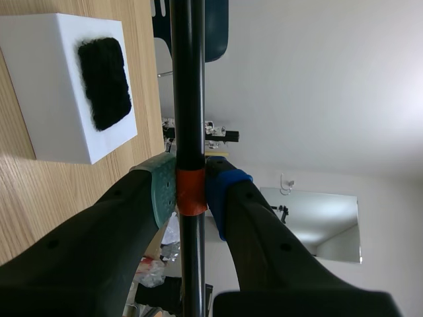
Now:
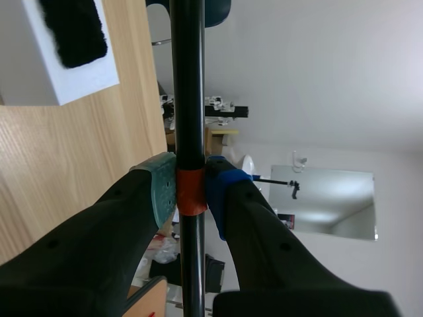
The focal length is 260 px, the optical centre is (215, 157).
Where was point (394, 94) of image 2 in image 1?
[375, 124]
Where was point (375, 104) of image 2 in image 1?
[357, 131]
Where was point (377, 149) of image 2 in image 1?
[359, 173]
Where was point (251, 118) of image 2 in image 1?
[241, 142]
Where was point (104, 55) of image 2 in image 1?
[128, 113]
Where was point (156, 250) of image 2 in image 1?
[143, 274]
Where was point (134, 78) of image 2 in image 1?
[142, 119]
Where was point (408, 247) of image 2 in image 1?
[391, 269]
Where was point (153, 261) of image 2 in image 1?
[140, 284]
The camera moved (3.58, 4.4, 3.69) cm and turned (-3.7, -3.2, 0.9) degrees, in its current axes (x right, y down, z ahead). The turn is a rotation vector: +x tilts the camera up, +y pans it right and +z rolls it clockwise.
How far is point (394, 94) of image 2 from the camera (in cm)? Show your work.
Match in image 1: (375, 124)
Lens distortion: small
Corrected for the turn = (375, 124) rotated by (3.7, 3.2, -0.9) degrees = (397, 102)
Parallax in y = 102 - 94 = 8 px, too small to triangulate
Estimated depth ~ 158.9 cm
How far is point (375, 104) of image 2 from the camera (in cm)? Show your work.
Match in image 1: (357, 131)
Lens distortion: small
Corrected for the turn = (357, 131) rotated by (3.7, 3.2, -0.9) degrees = (377, 110)
Parallax in y = 110 - 104 = 6 px, too small to triangulate
Estimated depth ~ 171.0 cm
